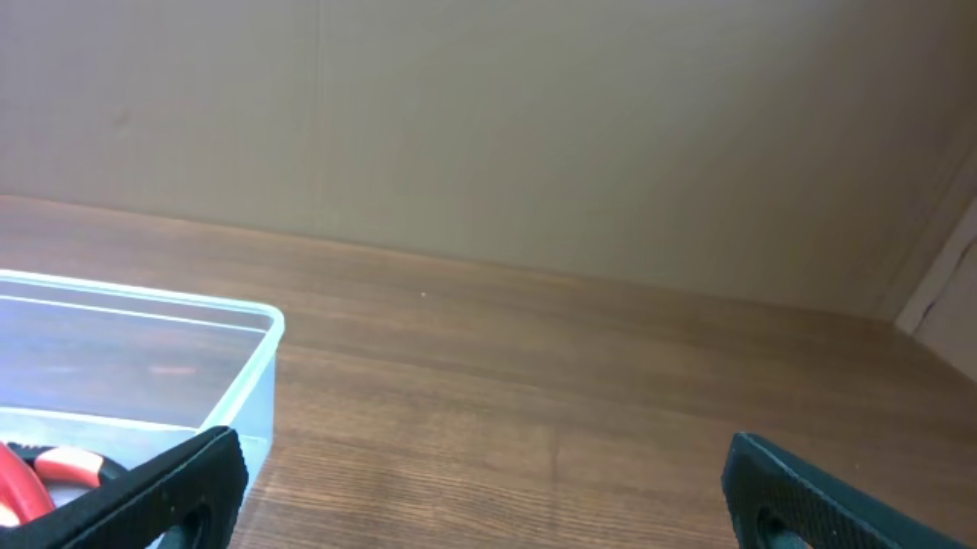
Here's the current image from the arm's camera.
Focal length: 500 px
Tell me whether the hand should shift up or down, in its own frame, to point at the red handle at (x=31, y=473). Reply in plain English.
It's down.
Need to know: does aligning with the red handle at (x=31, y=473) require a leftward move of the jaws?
yes
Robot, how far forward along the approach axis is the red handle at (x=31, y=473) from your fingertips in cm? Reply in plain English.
Looks like 11.3 centimeters.
